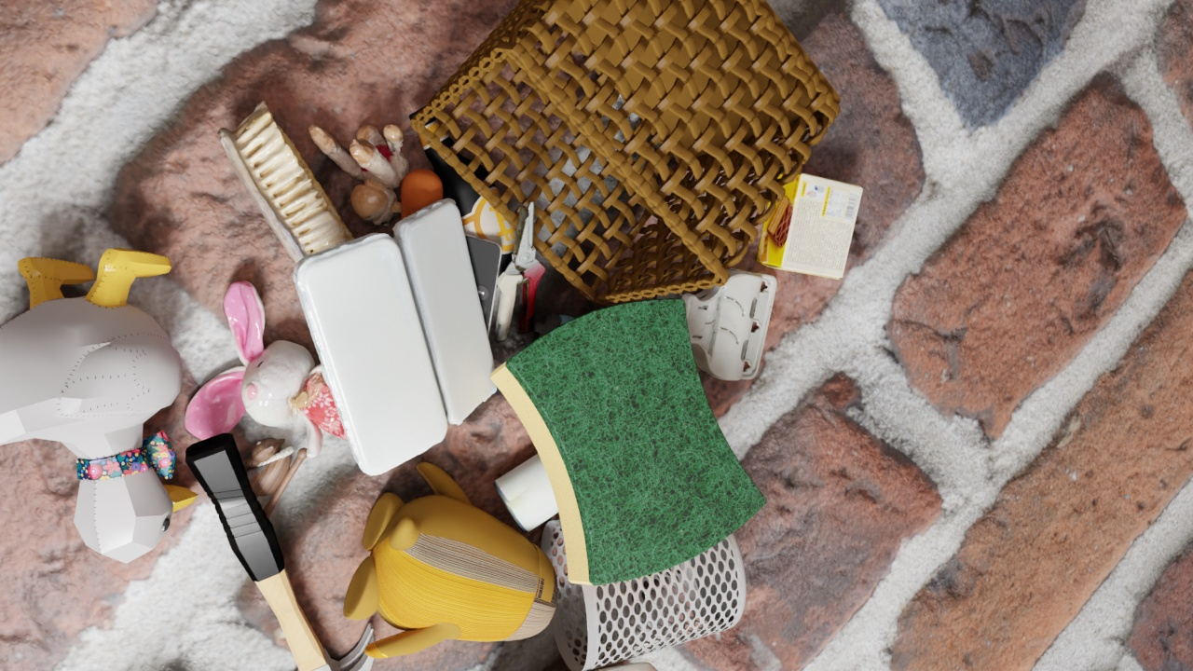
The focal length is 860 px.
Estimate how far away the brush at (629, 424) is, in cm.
83.8
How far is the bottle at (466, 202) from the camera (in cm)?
83.6
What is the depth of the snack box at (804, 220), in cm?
95.7
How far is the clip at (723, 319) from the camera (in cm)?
95.2
